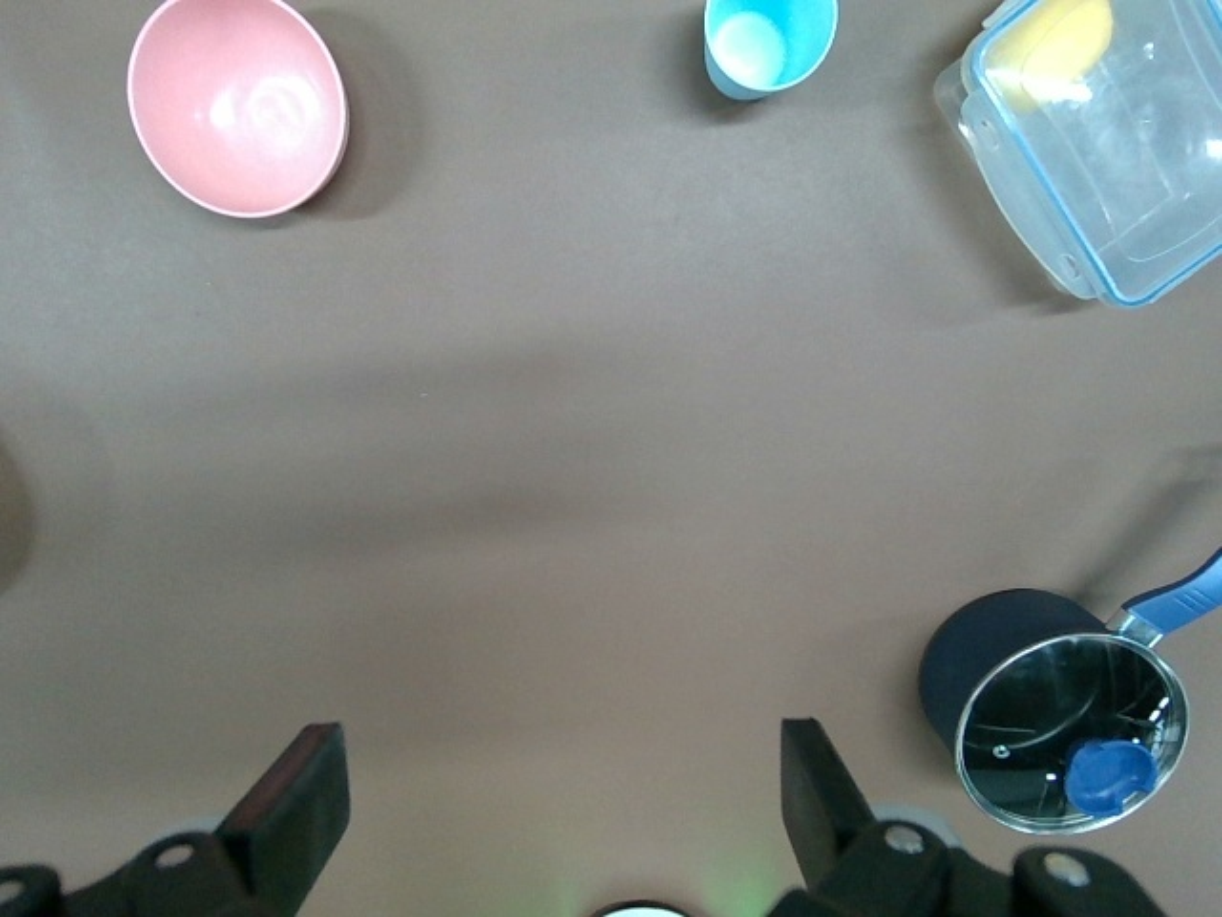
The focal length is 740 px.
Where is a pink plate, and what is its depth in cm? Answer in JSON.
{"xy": [235, 90], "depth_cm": 49.7}
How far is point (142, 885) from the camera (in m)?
0.098
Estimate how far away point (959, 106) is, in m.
0.490
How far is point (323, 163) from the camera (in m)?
0.501
